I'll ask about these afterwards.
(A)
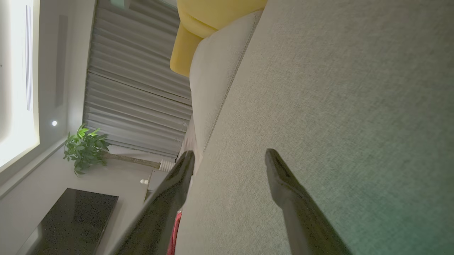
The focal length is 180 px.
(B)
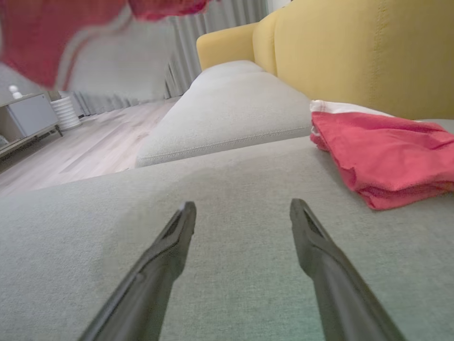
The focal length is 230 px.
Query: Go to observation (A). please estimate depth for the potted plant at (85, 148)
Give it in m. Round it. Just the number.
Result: 2.9
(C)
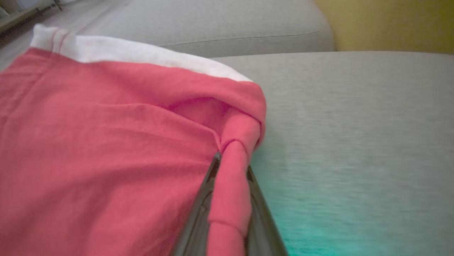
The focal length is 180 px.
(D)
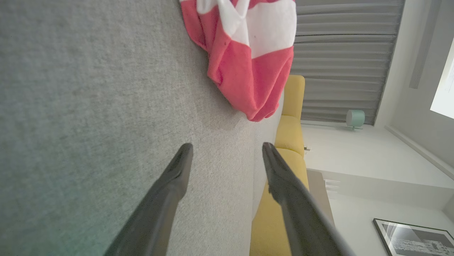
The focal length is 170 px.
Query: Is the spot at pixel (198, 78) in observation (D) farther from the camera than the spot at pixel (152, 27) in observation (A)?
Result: No
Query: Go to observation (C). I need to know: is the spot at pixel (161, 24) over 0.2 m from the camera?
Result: Yes
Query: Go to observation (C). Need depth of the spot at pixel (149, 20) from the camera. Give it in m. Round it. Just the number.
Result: 0.4
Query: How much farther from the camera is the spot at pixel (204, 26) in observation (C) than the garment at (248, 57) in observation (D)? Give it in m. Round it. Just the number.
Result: 0.2
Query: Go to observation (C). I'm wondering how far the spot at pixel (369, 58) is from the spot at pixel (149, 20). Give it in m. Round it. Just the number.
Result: 0.4
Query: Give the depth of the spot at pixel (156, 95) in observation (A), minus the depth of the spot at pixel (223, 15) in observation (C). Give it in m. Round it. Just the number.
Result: 3.2
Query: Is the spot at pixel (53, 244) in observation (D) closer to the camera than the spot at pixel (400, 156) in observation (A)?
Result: Yes
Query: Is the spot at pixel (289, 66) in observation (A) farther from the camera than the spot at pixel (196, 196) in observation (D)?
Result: Yes
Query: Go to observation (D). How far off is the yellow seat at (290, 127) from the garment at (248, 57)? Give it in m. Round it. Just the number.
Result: 2.3
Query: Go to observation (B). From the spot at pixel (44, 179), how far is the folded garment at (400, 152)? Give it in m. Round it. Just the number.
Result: 2.0
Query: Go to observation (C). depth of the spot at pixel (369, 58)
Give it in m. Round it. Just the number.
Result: 0.2
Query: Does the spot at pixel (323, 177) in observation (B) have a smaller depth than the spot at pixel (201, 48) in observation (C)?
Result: Yes
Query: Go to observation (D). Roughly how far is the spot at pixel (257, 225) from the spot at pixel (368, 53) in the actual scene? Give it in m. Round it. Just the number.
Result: 3.6
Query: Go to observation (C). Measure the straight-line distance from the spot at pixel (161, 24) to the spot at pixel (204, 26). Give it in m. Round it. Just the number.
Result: 0.1
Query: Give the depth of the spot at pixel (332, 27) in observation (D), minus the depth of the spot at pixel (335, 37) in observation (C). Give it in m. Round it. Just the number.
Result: 2.6
